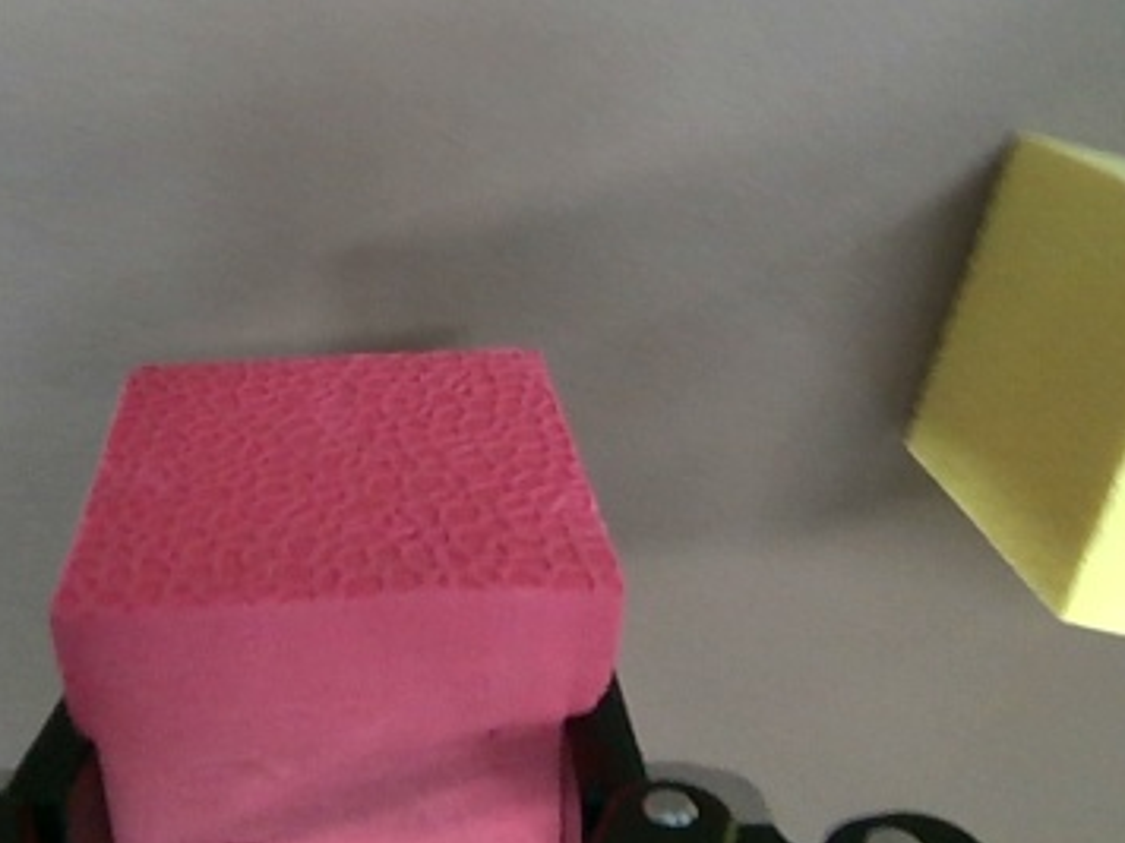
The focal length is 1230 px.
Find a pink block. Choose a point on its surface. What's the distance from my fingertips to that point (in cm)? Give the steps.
Where the fingertips would meet: at (347, 699), depth ≈ 16.4 cm
Pink block: at (339, 598), depth ≈ 12.4 cm
Ahead = object depth - fingertip depth = 12.4 - 16.4 = -4.0 cm
Right of the fingertips ≈ 0.2 cm
Down from the fingertips ≈ -2.5 cm
Straight-line distance = √(ahead² + right² + down²) = √((-4.0)² + 0.2² + (-2.5)²) = 4.7 cm
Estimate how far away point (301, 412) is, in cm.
16.5
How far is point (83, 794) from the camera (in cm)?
12.5
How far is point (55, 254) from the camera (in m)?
0.22
